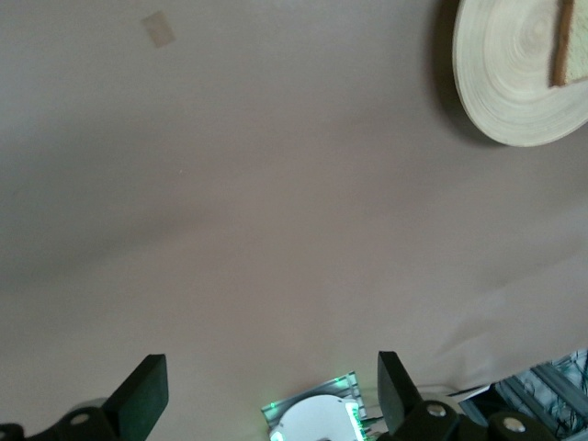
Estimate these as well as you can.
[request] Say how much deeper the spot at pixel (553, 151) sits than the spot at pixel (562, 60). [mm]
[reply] 98 mm.
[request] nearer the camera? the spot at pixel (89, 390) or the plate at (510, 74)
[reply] The plate at (510, 74).
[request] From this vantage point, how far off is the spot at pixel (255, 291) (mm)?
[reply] 557 mm.
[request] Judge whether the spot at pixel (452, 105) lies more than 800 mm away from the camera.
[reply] No.
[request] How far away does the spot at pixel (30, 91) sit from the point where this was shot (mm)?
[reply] 375 mm.
